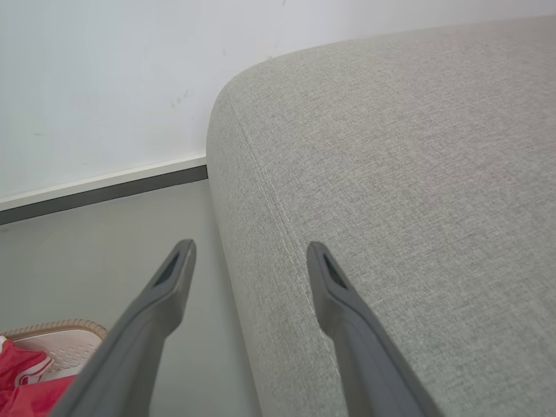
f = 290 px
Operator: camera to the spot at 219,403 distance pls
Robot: About 14.5 in
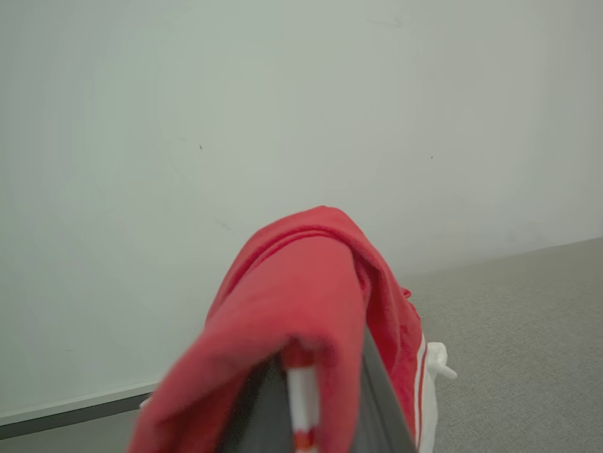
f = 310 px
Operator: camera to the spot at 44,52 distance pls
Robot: About 21.0 in
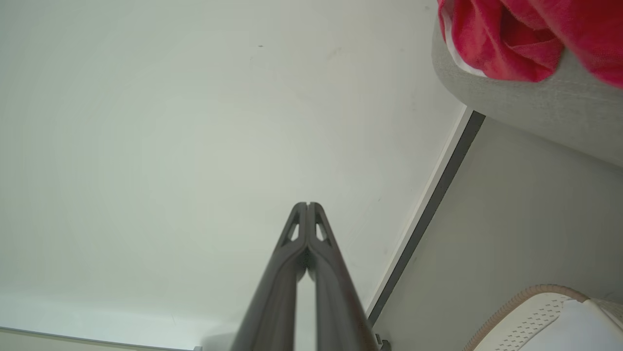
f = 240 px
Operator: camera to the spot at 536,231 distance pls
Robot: About 17.8 in
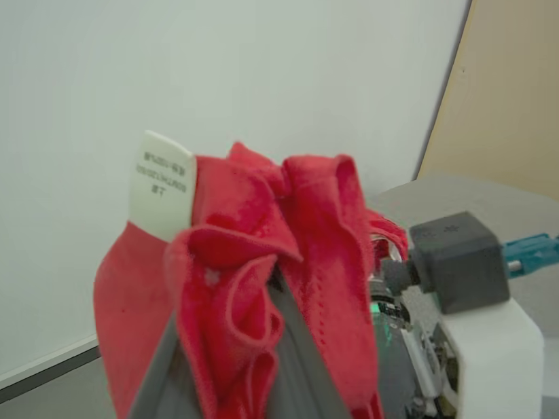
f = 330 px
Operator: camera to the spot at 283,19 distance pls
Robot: About 30.1 in
